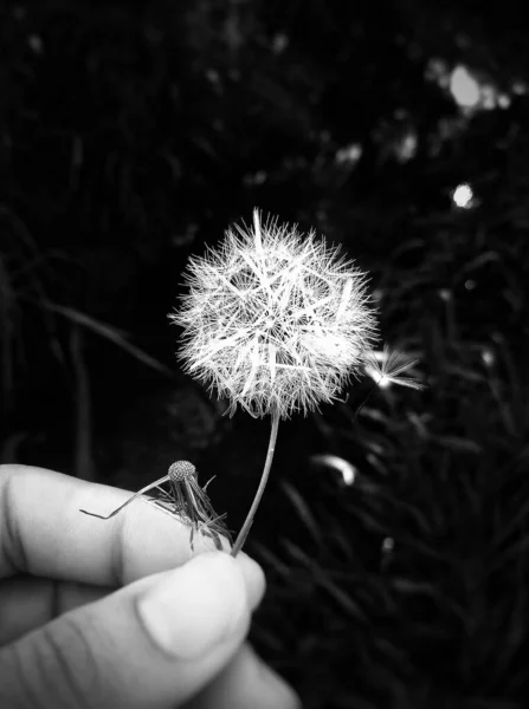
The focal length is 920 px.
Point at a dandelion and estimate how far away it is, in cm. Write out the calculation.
Location: (275, 325)
Edges: (234, 554), (277, 221)
Span in pixels = sqrt((277 - 234)**2 + (554 - 221)**2) = 336 px
True span ~ 5.1 cm
Depth = focal length * true span / span in pixels = 920 * 5.1 / 336 = 14.0 cm
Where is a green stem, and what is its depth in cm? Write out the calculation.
Location: (259, 488)
Edges: (236, 555), (278, 414)
Span in pixels = sqrt((278 - 236)**2 + (555 - 414)**2) = 147 px
True span ~ 2.2 cm
Depth = focal length * true span / span in pixels = 920 * 2.2 / 147 = 13.8 cm
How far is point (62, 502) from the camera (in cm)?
16.0
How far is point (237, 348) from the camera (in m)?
0.14
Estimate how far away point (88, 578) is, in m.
0.16
